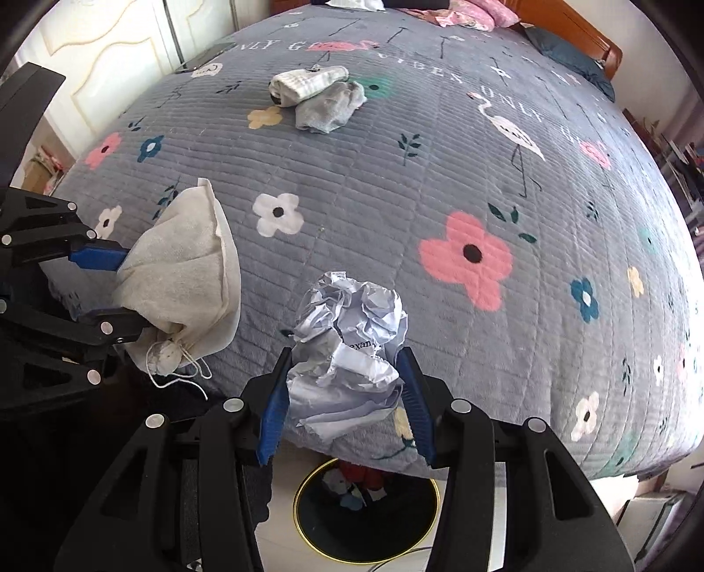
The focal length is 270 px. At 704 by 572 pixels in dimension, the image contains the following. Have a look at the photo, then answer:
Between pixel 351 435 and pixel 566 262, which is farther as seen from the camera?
pixel 566 262

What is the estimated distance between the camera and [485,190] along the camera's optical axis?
10.06 inches

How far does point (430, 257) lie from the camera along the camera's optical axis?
0.23 metres

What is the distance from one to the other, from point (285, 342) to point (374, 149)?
0.21 m

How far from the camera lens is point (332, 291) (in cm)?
11.8

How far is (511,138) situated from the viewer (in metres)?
0.30

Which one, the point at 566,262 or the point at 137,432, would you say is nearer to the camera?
the point at 137,432

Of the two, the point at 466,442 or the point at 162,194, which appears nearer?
the point at 466,442

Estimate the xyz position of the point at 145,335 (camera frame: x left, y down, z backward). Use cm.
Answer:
(11.9, 2.7, -12.7)

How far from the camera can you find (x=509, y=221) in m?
0.24

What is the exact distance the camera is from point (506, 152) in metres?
0.28

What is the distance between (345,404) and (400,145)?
0.891 feet

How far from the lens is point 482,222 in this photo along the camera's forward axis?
24.1cm

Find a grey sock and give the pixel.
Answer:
(330, 108)

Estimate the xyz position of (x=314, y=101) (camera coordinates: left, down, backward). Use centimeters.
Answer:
(3.6, -21.5, -25.5)

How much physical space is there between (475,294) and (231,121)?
35.3 centimetres

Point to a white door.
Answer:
(109, 57)

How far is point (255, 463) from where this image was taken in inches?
2.47

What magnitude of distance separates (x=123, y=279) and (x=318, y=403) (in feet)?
0.43
